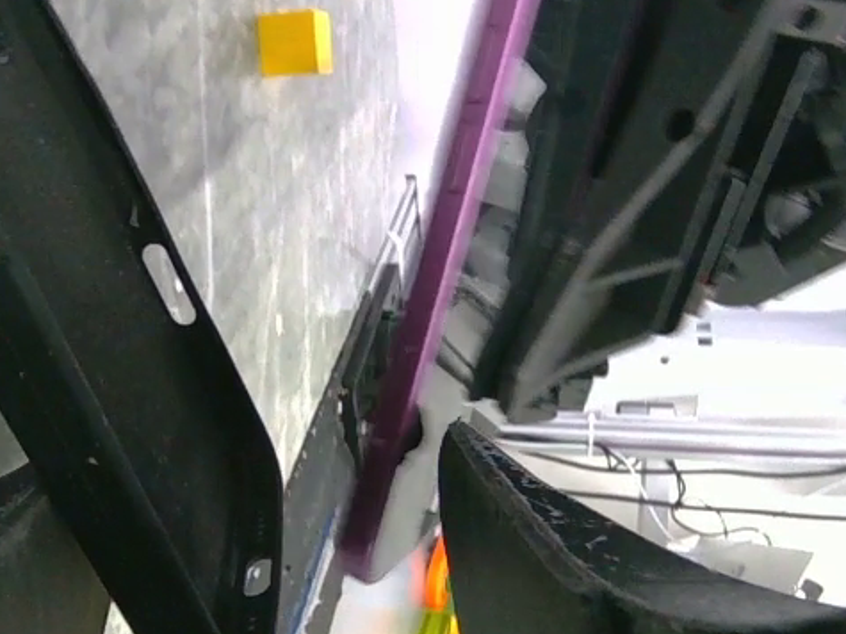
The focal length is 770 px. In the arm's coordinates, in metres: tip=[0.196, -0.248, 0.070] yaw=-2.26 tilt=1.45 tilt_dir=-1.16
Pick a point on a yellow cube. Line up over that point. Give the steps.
Yellow cube: pixel (294, 38)
Going straight down, the gripper lands at: (285, 431)
Error right in the picture ≈ 0.130 m
Error up in the picture ≈ 0.172 m
Picture right, in the arm's axes = (cos(yaw), sin(yaw)) = (cos(-2.26), sin(-2.26)) = (-0.636, -0.772)
Picture up, in the arm's axes = (-sin(yaw), cos(yaw)) = (0.772, -0.636)
Move = error right × picture right + error up × picture up = 0.130 × (-0.636, -0.772) + 0.172 × (0.772, -0.636) = (0.050, -0.210) m
Goal = tip + move = (0.196, -0.248) + (0.050, -0.210) = (0.246, -0.458) m
Distance to move = √(0.050² + (-0.210)²) = 0.216 m
Lined up before the move (within 0.02 m)? 0.216 ≥ 0.02, so no
